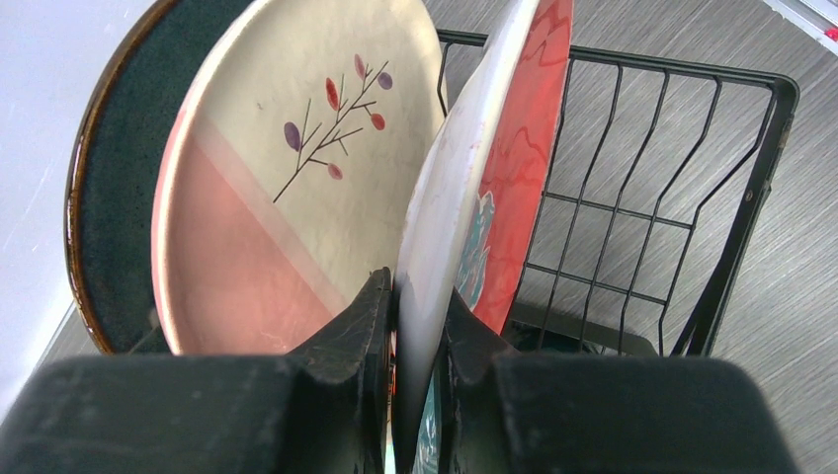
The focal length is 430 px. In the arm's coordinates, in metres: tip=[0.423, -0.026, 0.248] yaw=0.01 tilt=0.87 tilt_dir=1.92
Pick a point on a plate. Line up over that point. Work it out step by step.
Plate: at (309, 118)
Where the gripper would land: (518, 239)
Gap right in the picture: about -0.046 m
Gap up in the picture: about 0.062 m
Picture right, in the arm's axes = (cos(yaw), sin(yaw)) = (cos(0.01), sin(0.01)) = (1.000, 0.010)
Picture up, in the arm's axes = (-sin(yaw), cos(yaw)) = (-0.010, 1.000)
Move = gap right * picture right + gap up * picture up = -0.046 * (1.000, 0.010) + 0.062 * (-0.010, 1.000) = (-0.047, 0.062) m
New position = tip + move = (0.423, -0.026) + (-0.047, 0.062) = (0.376, 0.036) m
Distance to move = sqrt((-0.047)^2 + 0.062^2) = 0.078 m
Already lined up (within 0.02 m)? 0.078 >= 0.02, so no
